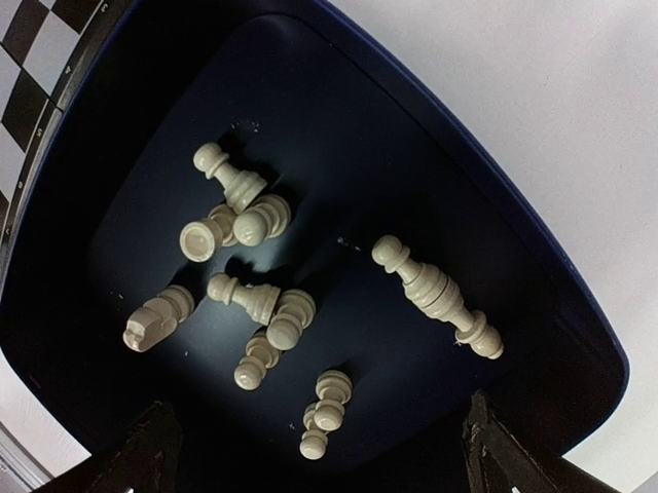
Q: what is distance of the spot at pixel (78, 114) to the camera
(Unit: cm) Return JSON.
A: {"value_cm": 8.0}
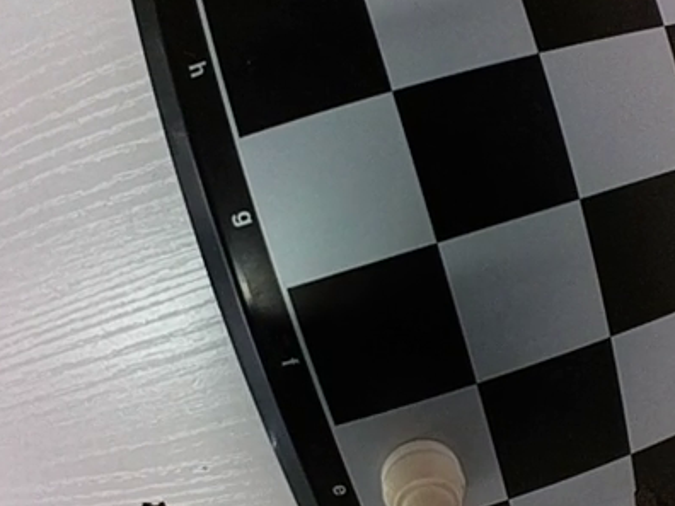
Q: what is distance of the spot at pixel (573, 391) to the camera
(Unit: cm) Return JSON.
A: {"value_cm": 12.0}
